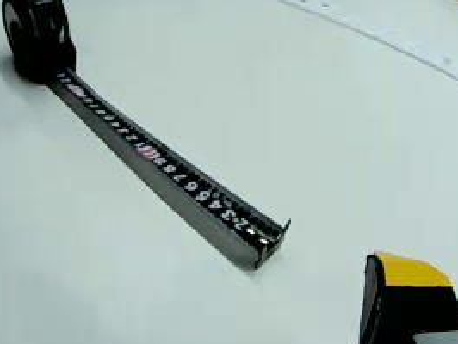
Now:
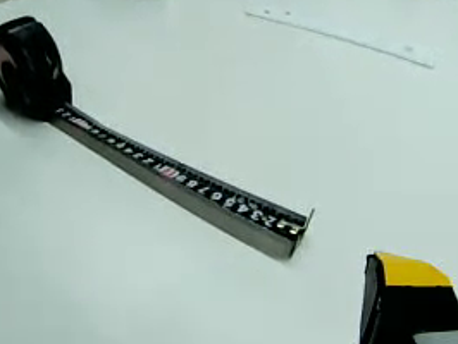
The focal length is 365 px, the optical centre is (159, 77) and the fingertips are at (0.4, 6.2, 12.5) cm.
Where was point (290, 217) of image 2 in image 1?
[264, 224]
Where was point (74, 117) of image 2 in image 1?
[73, 84]
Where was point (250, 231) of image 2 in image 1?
[219, 232]
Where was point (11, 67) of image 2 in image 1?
[17, 27]
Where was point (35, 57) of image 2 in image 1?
[39, 19]
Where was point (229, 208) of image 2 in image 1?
[201, 203]
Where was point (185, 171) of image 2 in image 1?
[166, 154]
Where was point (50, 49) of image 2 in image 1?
[56, 12]
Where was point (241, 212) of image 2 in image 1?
[212, 209]
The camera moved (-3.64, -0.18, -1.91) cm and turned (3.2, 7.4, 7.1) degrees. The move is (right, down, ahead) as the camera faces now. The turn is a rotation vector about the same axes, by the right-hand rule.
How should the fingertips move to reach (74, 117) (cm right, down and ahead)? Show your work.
Match in image 1: (73, 84)
Lens distortion: small
With the camera's turn undone = (73, 84) rotated by (-3.2, -7.4, -7.1) degrees = (24, 119)
Parallax in x = 24 - 74 = -50 px
Pixels from centre = 24 - 159 = -135 px
Depth = (focal length * move right - pixels from centre * move ahead) / parallax = (365 * (-3.64) - (-135) * (-1.91)) / (-50) = (-1328.6 - 257.85) / (-50) = -1586.45 / (-50) = 31.7 cm
Right of the camera = (x - centre x) * depth / focal length = (74 - 159) * 31.7 / 365 = -7.4 cm
Down from the camera = (y - centre y) * depth / focal length = (117 - 77) * 31.7 / 365 = 3.5 cm
From the fingertips = (right, down, depth) - fingertips = (-7.4, 3.5, 31.7) - (0.4, 6.2, 12.5) = (-7.8, -2.7, 19.2) cm
Between the fingers? no
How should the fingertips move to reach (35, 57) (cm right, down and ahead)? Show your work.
Match in image 1: (39, 19)
Lens distortion: small
With the camera's turn undone = (39, 19) rotated by (-3.2, -7.4, -7.1) degrees = (-20, 56)
Parallax in x = -20 - 35 = -55 px
Pixels from centre = -20 - 159 = -179 px
Depth = (focal length * move right - pixels from centre * move ahead) / parallax = (365 * (-3.64) - (-179) * (-1.91)) / (-55) = (-1328.6 - 341.89) / (-55) = -1670.49 / (-55) = 30.4 cm
Right of the camera: about -10.8 cm
Down from the camera: about -1.7 cm
From the fingertips = (right, down, depth) - fingertips = (-10.8, -1.7, 30.4) - (0.4, 6.2, 12.5) = (-11.2, -7.9, 17.9) cm
Between the fingers? no
